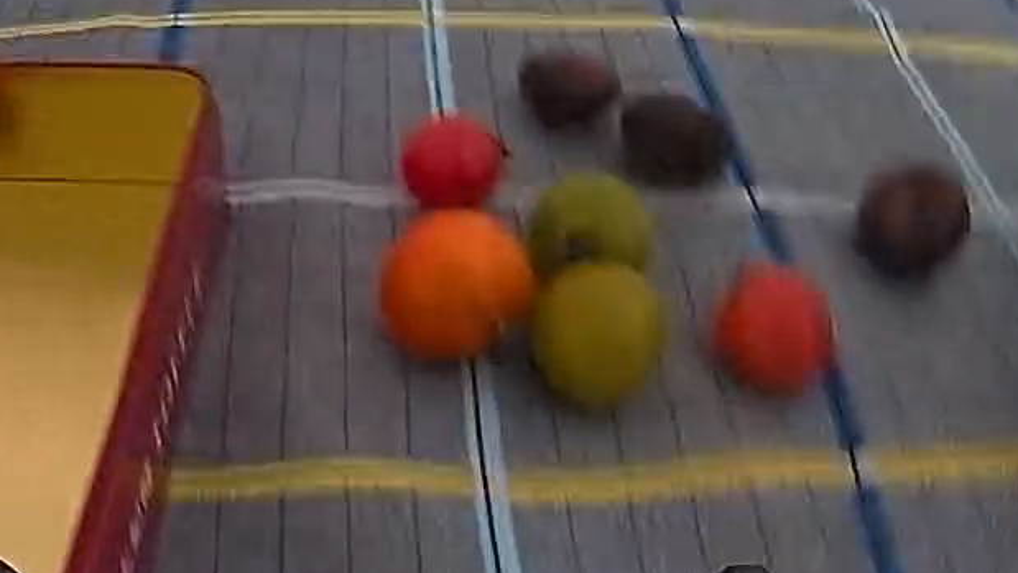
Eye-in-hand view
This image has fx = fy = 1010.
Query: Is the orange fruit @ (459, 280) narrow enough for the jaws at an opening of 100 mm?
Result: Yes
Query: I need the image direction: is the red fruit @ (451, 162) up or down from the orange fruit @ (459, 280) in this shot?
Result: Up
